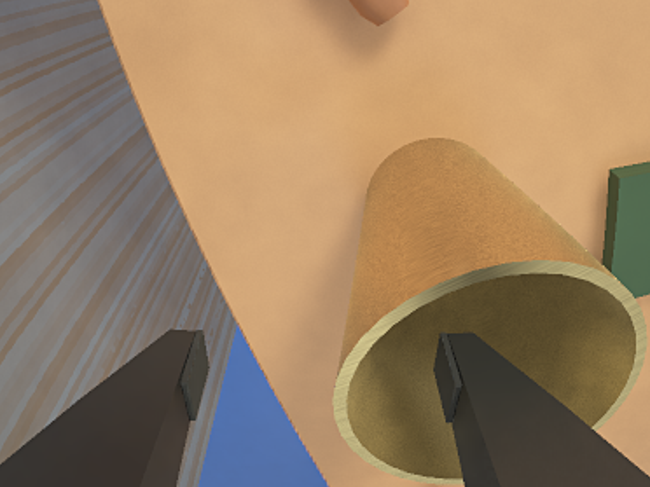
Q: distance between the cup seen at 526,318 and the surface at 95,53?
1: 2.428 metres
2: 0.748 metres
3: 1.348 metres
2: 0.748 metres
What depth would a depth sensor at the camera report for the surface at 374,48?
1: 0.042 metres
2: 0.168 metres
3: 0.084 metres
2: 0.168 metres
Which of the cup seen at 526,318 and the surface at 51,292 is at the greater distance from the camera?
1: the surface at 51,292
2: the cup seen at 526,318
1: the surface at 51,292
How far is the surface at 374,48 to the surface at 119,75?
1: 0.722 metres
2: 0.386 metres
1: 0.722 metres
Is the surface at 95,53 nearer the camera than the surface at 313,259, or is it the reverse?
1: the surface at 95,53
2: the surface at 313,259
2: the surface at 313,259
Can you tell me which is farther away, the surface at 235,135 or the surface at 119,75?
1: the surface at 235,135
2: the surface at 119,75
2: the surface at 119,75
